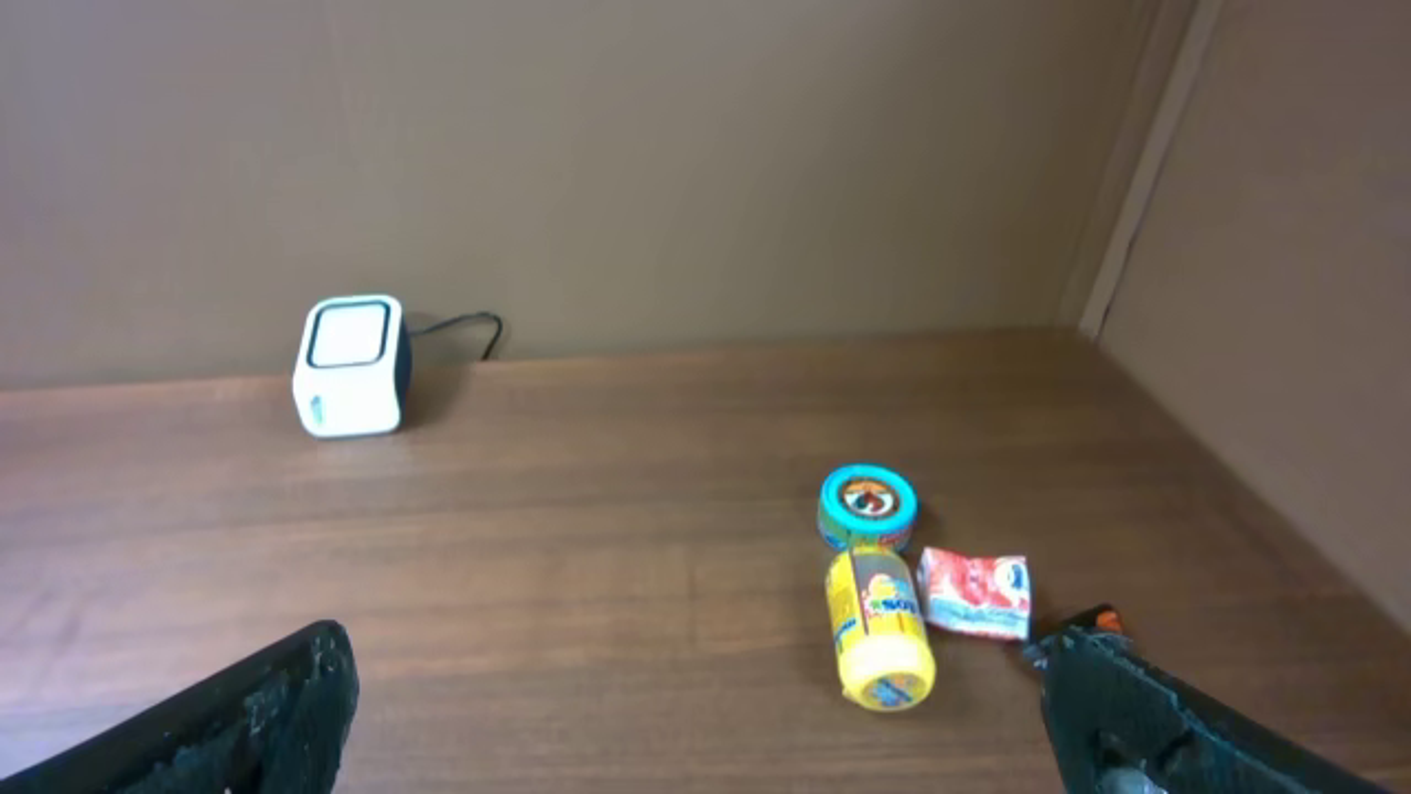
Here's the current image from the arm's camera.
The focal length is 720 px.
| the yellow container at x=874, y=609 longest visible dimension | 9.9 centimeters |
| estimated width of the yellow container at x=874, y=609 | 5.2 centimeters |
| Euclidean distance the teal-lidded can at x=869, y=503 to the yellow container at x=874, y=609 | 12.2 centimeters |
